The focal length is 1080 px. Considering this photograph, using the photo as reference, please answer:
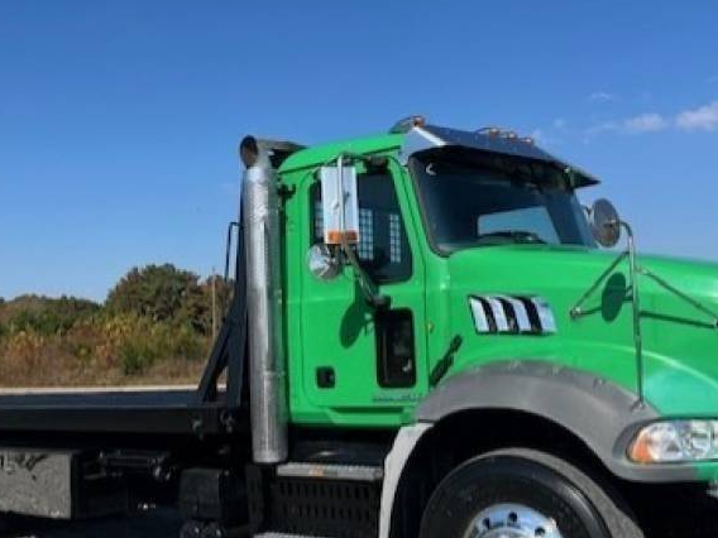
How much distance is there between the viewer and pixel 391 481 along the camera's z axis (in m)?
5.26

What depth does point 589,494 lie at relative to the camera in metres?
4.69

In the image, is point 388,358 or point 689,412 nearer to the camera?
point 689,412

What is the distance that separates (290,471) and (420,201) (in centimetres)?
162

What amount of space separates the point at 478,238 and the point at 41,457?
11.4ft

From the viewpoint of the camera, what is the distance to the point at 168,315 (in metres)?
37.1

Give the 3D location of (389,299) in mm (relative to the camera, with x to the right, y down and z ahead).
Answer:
(162, 164, 5682)

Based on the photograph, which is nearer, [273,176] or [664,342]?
[664,342]

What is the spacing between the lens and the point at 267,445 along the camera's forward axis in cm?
595

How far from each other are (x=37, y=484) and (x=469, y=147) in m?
3.77

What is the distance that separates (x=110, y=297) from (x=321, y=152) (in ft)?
140

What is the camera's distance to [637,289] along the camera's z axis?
195 inches

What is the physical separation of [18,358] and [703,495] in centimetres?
3019

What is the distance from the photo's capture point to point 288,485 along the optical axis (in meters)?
5.93

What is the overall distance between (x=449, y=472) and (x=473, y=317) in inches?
30.8

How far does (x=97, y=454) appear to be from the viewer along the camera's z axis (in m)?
7.09

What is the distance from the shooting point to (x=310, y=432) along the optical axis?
6.16 m

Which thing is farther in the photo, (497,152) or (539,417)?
(497,152)

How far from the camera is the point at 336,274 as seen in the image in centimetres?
566

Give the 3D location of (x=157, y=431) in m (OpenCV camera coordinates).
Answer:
(-1.21, 0.97, 6.39)

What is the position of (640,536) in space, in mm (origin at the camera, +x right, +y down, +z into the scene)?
(1216, 1158, 4696)
